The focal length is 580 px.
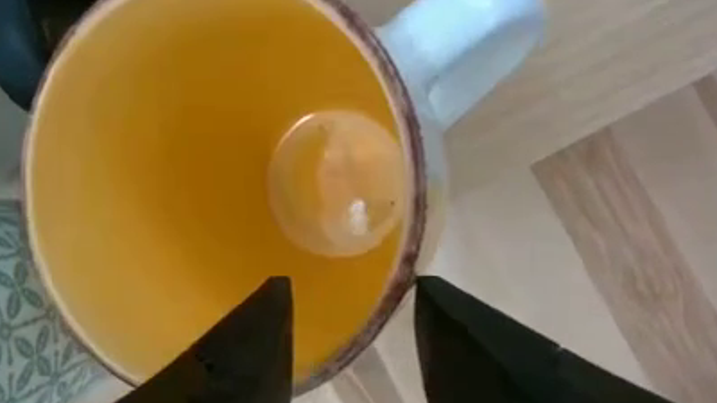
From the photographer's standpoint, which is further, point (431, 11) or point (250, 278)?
point (250, 278)

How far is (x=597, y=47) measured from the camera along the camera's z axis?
19.3 centimetres

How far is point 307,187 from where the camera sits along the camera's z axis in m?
0.17

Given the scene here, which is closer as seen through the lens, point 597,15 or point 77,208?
point 77,208

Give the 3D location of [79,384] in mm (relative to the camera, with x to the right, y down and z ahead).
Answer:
(-87, 57, 171)

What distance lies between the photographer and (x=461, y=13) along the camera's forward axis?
114 millimetres

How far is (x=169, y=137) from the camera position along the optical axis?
0.448 feet

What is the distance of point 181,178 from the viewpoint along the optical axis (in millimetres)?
143

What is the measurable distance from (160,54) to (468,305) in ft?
0.26

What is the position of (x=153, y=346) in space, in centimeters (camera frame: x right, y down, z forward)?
(-4.3, 3.1, 11.8)

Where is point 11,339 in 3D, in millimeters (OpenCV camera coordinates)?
(-90, 36, 141)

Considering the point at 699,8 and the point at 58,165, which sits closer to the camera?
the point at 58,165

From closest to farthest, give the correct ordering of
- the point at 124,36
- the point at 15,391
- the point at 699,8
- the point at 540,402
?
the point at 540,402 → the point at 124,36 → the point at 15,391 → the point at 699,8

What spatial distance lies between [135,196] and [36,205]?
27 millimetres

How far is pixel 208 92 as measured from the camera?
0.445 feet

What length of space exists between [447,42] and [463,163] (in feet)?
0.30

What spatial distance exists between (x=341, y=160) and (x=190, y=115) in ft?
0.15

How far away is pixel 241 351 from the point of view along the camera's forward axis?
0.07 meters

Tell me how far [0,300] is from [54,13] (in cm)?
7.4

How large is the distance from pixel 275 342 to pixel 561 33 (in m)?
0.16

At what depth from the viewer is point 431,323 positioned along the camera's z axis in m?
0.10

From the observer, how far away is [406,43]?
113mm

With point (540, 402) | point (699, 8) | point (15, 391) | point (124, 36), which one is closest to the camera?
point (540, 402)
